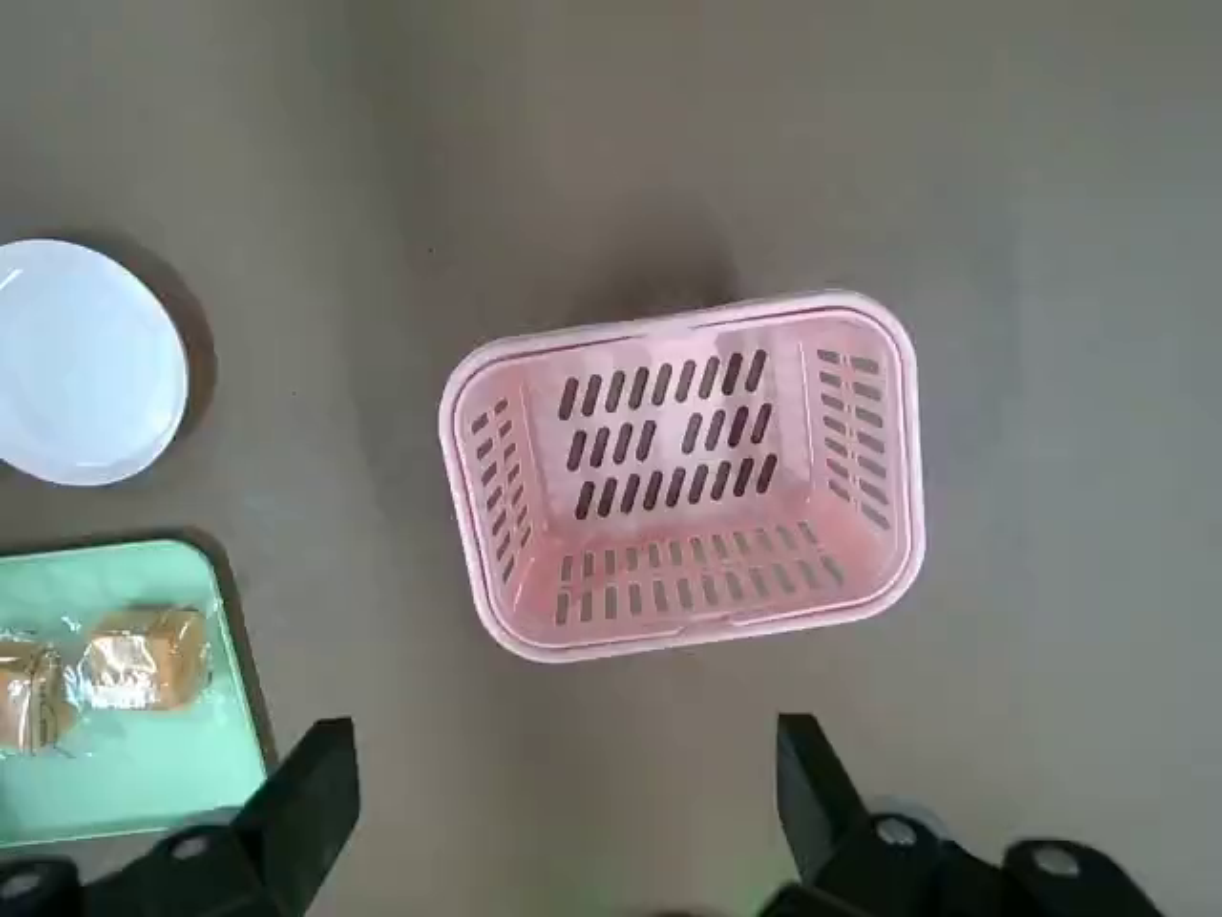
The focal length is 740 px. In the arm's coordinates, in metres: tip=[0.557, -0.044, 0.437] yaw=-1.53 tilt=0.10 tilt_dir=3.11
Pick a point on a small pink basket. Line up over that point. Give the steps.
Small pink basket: pixel (686, 478)
Going straight down, the gripper lands at: (608, 412)
Offset right in the image ≈ 0.062 m
Offset up in the image ≈ -0.053 m
Image right, in the arm's axes = (cos(yaw), sin(yaw)) = (cos(-1.53), sin(-1.53)) = (0.041, -0.999)
Image up, in the arm's axes = (-sin(yaw), cos(yaw)) = (0.999, 0.041)
Move = offset right × image right + offset up × image up = 0.062 × (0.041, -0.999) + (-0.053) × (0.999, 0.041) = (-0.050, -0.064) m
Target = tip + move = (0.557, -0.044) + (-0.050, -0.064) = (0.507, -0.108) m
Distance to move = √((-0.050)² + (-0.064)²) = 0.081 m
Lined up before the move (within 0.02 m)? 0.081 ≥ 0.02, so no
